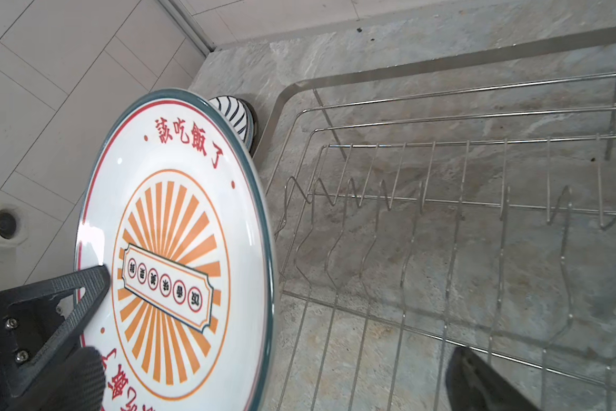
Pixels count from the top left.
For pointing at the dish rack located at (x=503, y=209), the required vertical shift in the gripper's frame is down.
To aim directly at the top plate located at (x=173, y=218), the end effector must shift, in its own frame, down.
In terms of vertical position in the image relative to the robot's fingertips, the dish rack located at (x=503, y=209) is further up.
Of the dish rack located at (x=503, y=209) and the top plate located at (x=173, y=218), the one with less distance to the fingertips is the top plate.
